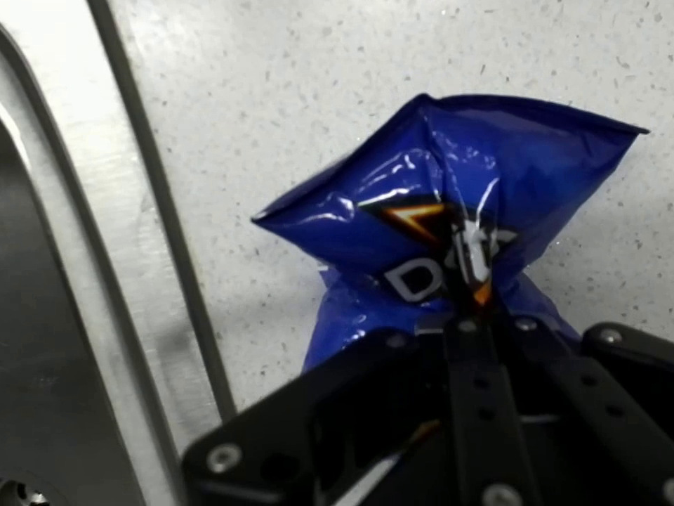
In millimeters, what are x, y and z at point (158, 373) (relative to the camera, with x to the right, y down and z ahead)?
(-74, 50, 221)

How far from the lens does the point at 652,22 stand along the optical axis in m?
0.195

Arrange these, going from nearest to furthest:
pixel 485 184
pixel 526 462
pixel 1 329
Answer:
pixel 526 462, pixel 485 184, pixel 1 329

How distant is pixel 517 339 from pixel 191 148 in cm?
14.5

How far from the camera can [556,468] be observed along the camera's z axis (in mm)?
82

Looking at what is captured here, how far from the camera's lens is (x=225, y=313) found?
218mm

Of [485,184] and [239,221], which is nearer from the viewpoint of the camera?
[485,184]

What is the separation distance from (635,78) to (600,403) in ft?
0.548

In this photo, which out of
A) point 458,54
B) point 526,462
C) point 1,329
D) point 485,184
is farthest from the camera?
point 1,329

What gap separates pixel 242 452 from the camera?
3.48 inches

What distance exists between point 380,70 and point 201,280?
0.111 metres

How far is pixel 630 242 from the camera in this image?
21.3 centimetres

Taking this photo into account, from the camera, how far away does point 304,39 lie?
19.6cm

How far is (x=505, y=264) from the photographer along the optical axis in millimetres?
145

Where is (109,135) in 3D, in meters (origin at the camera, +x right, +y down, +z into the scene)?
(-0.086, -0.045, 0.201)

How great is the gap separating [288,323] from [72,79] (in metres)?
0.124

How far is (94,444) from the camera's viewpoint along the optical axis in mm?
369

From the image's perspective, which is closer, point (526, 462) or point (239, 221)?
point (526, 462)

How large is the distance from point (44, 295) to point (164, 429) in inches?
6.78

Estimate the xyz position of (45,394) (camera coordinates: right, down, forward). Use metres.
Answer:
(-0.196, 0.095, 0.362)

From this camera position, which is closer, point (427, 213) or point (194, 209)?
point (427, 213)

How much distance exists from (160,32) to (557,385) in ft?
0.598

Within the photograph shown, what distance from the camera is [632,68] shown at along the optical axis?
0.199 metres
